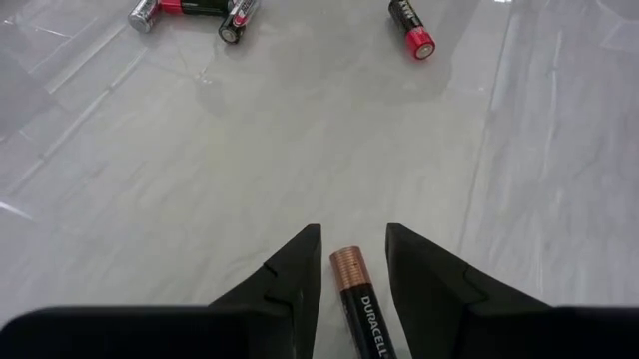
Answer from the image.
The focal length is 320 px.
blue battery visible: no
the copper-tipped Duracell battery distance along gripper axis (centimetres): 1.1
